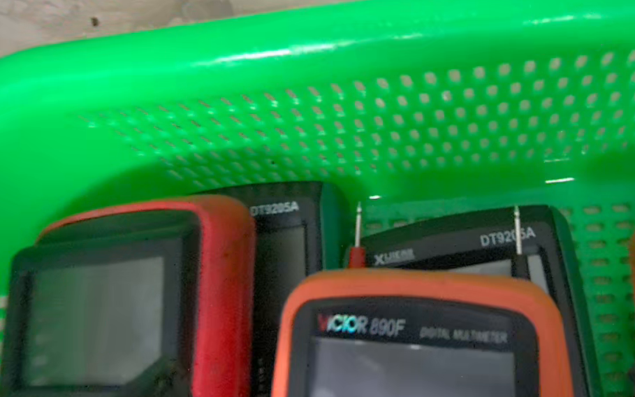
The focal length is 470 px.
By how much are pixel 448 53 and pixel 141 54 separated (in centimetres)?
9.4

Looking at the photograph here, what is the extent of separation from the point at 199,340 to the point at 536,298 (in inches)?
3.89

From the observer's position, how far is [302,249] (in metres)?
0.189

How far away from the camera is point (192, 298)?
0.160 m

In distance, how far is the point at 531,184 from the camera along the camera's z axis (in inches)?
7.42

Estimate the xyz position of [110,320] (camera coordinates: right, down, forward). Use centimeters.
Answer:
(-6.2, 3.4, 17.3)

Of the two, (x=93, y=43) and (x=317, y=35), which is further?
(x=93, y=43)

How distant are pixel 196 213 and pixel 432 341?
0.086 meters

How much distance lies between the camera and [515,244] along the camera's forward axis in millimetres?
161

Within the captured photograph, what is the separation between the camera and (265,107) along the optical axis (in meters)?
0.159

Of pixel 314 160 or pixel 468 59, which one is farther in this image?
pixel 314 160

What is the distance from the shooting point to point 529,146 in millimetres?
163

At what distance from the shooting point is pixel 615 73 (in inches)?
4.81

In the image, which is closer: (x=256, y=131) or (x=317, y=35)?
(x=317, y=35)

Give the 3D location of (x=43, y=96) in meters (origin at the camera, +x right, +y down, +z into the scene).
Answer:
(-0.083, -0.031, 0.165)

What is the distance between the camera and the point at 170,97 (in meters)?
0.158

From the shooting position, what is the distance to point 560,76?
0.414 ft

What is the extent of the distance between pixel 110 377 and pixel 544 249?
144 millimetres

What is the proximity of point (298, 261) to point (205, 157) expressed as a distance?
0.167 ft

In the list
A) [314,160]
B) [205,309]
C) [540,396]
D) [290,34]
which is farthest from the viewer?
[314,160]

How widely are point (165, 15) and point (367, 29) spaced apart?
192mm

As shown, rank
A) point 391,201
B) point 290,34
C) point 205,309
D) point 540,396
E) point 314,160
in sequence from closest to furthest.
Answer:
point 540,396
point 290,34
point 205,309
point 314,160
point 391,201

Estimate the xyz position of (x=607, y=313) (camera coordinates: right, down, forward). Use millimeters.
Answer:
(114, 43, 175)
